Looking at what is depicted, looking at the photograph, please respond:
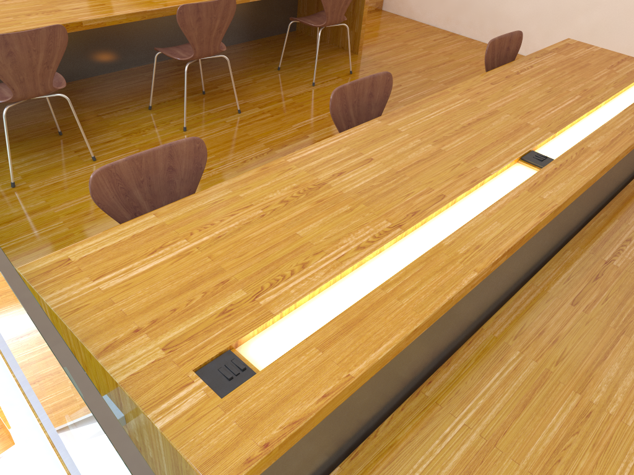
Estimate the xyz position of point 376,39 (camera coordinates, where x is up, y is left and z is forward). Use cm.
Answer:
(176, -52, 487)

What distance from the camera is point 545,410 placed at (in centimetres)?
147

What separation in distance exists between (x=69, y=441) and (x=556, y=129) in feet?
6.50

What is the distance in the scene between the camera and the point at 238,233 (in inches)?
57.7

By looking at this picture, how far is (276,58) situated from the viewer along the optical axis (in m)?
4.27

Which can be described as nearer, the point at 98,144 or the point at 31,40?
the point at 31,40

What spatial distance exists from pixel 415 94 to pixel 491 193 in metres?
2.31

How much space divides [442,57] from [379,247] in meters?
3.62

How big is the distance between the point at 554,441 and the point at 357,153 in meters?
1.05

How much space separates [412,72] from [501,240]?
9.95 ft

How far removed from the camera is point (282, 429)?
1.01 m

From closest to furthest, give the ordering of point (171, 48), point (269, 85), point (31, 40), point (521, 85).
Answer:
point (31, 40) < point (521, 85) < point (171, 48) < point (269, 85)

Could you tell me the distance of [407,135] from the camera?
2.02 metres

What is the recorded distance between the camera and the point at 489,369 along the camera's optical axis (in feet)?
5.15

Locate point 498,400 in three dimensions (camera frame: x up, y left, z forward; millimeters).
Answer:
(-441, -492, 1486)

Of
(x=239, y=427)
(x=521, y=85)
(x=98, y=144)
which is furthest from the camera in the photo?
(x=98, y=144)

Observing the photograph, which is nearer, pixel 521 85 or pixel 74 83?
pixel 521 85

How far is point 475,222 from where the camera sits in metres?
1.60

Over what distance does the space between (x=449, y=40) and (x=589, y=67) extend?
2.39 meters

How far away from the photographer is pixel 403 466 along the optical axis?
131 cm

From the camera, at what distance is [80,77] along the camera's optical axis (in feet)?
11.9

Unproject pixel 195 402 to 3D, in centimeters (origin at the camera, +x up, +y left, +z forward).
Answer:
(-31, 23, 104)

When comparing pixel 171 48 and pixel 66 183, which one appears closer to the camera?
pixel 66 183
